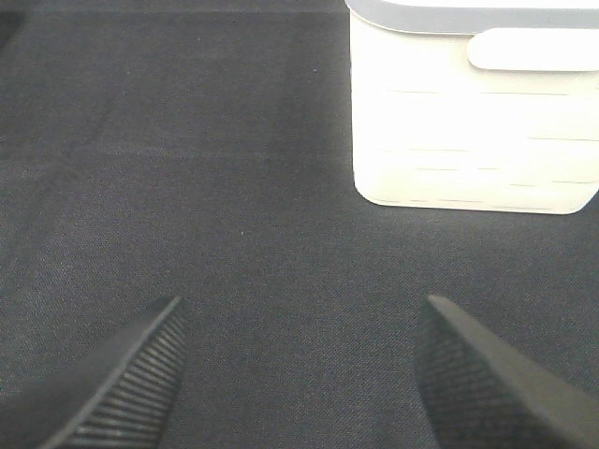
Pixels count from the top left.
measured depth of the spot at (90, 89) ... 23 inches
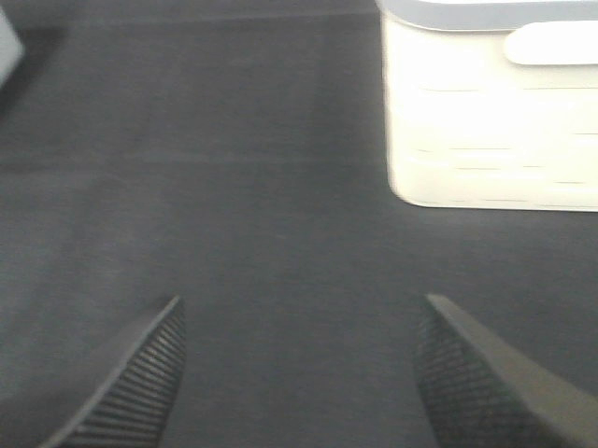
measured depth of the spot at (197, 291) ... 16 inches
